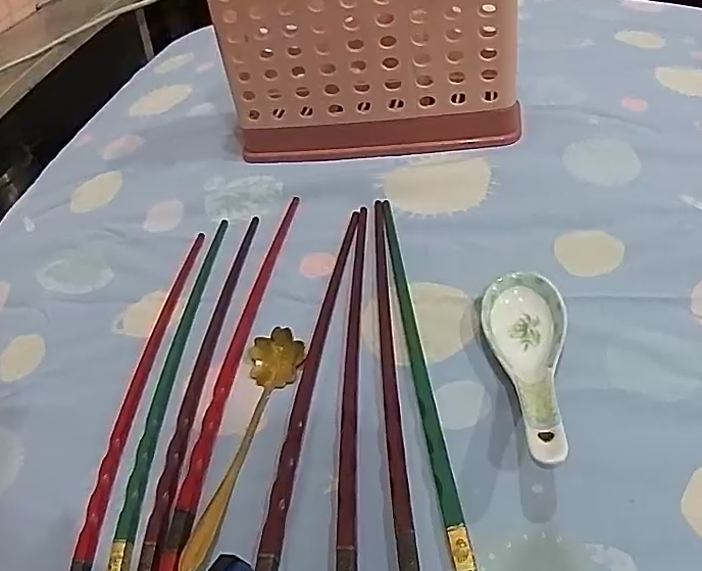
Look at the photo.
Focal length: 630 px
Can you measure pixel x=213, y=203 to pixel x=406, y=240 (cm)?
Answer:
13.5 centimetres.
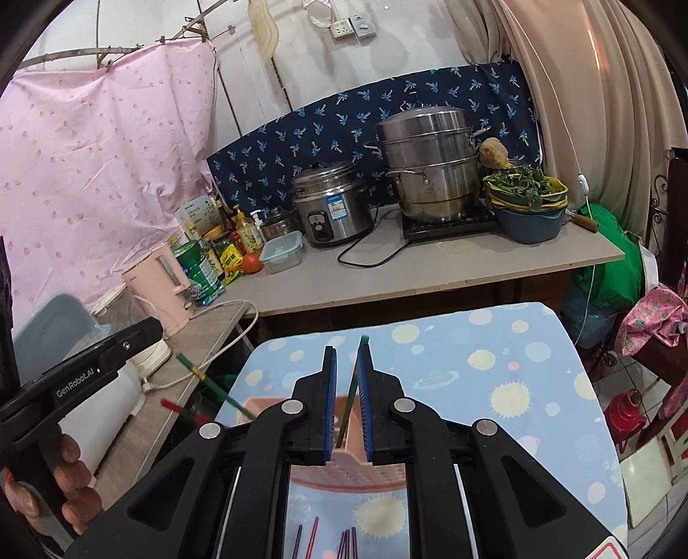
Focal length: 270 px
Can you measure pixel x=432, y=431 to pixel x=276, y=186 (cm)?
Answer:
122.1 centimetres.
